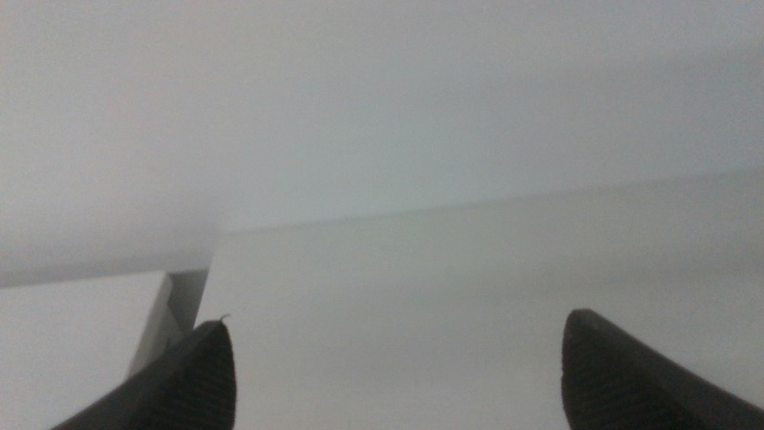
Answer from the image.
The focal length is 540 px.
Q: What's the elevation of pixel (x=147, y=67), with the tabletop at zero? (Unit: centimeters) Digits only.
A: 23.7
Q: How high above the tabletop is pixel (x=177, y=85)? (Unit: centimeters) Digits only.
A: 21.3
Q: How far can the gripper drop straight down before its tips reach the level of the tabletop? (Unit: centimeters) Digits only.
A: 33.2
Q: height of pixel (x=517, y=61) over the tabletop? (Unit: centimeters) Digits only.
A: 18.5
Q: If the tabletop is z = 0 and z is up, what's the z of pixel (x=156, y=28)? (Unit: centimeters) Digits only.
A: 27.4
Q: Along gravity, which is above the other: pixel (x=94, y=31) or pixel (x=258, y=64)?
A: pixel (x=94, y=31)
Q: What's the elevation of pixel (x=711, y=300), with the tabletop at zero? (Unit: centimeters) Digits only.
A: 0.0
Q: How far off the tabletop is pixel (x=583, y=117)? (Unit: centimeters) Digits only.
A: 10.3
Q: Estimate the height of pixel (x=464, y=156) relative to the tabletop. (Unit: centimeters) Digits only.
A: 7.3
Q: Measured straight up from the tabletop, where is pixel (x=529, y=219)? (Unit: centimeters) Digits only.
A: 0.0
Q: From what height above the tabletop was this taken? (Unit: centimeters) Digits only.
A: 42.7
